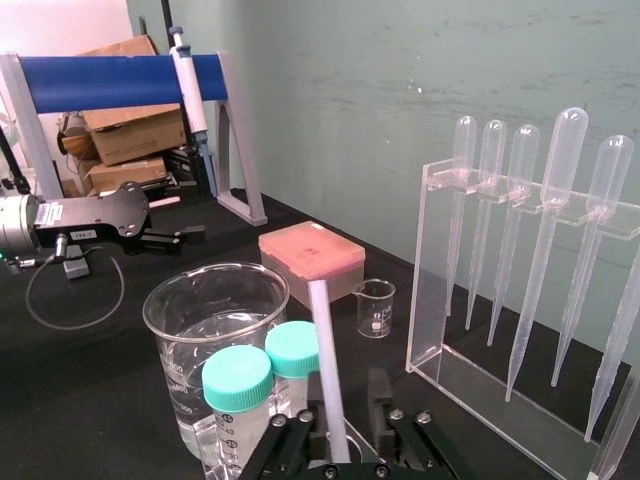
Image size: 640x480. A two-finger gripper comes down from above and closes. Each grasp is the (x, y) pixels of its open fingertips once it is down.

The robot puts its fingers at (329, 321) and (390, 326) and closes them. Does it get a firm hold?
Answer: No

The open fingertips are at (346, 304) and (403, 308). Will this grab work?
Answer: Yes

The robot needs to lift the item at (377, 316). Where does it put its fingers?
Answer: [[344, 310], [403, 314]]

